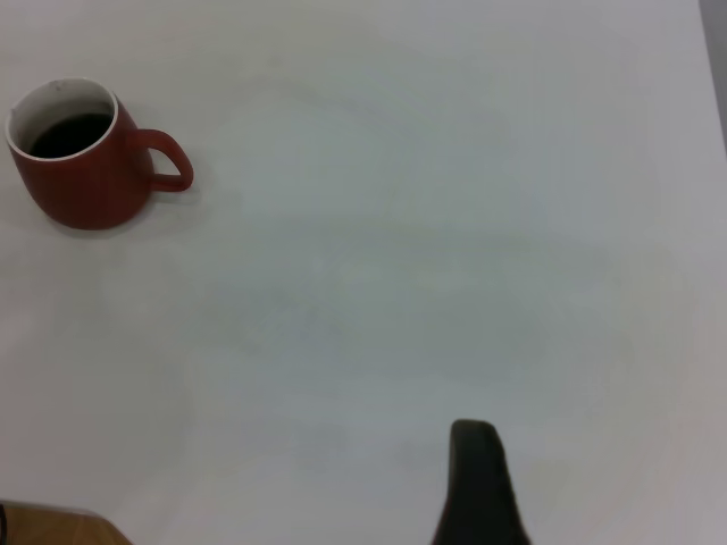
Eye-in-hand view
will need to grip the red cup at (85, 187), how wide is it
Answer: approx. 0.092 meters
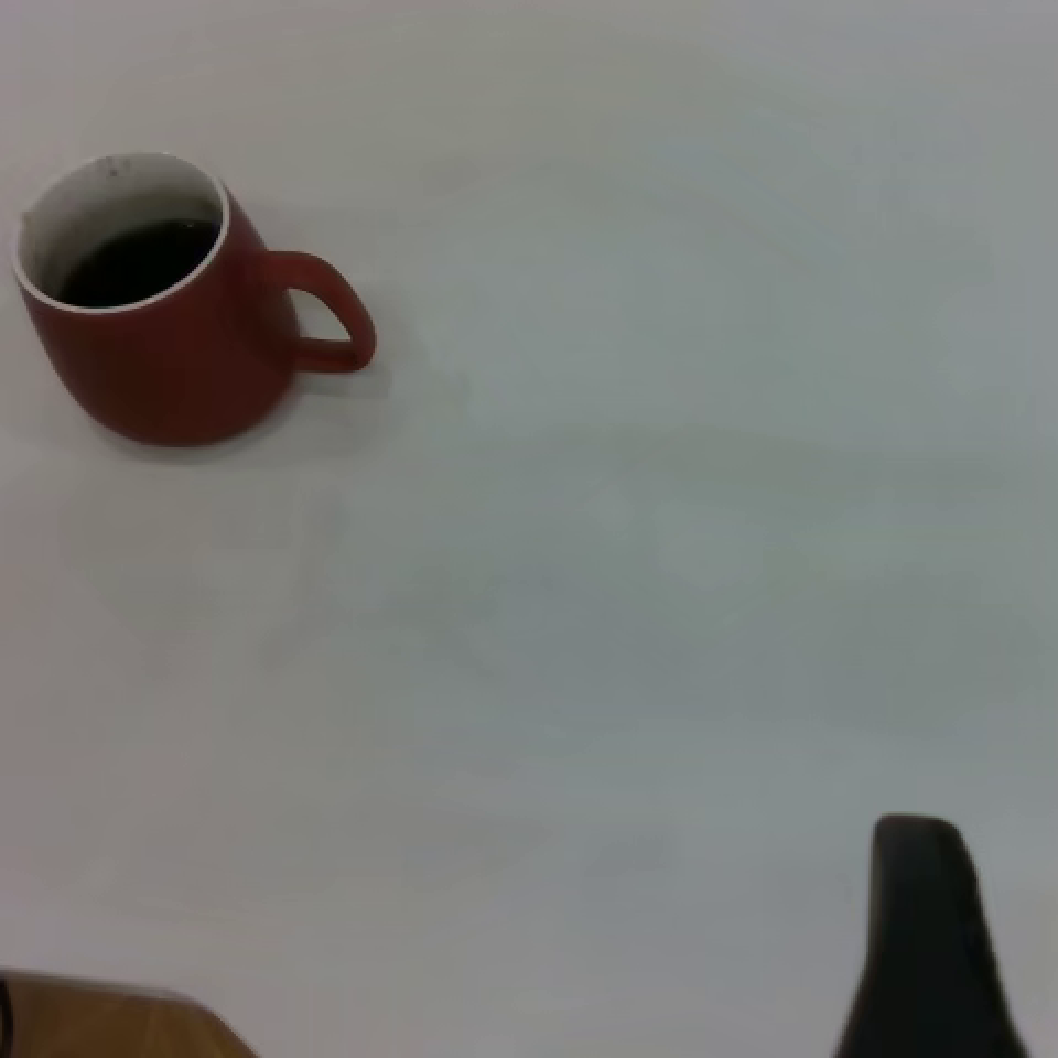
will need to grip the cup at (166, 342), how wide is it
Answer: approx. 0.091 meters
